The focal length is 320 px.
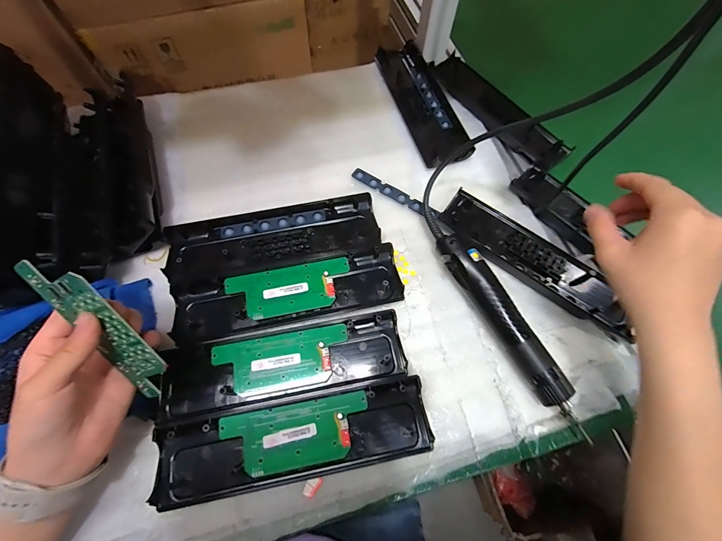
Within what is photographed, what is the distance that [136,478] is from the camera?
284 mm

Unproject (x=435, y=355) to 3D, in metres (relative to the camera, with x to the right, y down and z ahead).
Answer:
(0.079, 0.091, 0.339)

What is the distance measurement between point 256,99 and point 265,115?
3.5 centimetres

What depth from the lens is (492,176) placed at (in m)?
0.437

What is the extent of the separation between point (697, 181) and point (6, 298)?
1266 mm

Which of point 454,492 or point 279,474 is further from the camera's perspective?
point 454,492

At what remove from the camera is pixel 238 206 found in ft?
1.323

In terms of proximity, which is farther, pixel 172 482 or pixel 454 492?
pixel 454 492

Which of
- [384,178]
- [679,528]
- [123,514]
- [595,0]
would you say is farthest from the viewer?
[595,0]

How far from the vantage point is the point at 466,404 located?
32.2cm

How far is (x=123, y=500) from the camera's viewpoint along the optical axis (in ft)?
0.910

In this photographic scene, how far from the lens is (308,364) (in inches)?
12.65

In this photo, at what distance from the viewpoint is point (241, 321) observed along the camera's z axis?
1.119 ft

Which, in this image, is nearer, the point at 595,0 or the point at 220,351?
the point at 220,351

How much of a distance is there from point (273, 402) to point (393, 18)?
79.6 cm

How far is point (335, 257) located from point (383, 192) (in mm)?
116

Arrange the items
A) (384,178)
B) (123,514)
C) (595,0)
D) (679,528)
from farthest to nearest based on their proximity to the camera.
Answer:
(595,0)
(384,178)
(123,514)
(679,528)

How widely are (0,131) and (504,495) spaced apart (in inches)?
44.17

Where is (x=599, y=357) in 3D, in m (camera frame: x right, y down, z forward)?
(0.255, 0.093, 0.338)

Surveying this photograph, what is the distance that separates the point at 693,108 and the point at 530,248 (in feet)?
2.466

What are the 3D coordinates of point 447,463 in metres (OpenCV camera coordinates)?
(0.083, 0.184, 0.302)

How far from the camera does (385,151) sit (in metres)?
0.450

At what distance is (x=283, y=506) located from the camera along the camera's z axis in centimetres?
28.2
